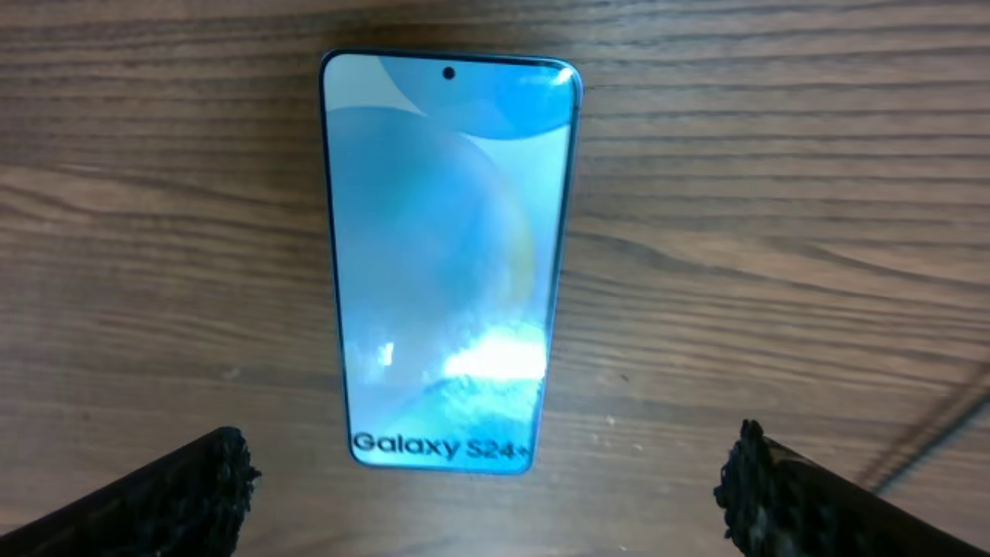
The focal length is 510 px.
The real-world width of the phone at 452,124 is close to 75 mm.
The distance between the lens and the phone at 452,124 is 147 mm.
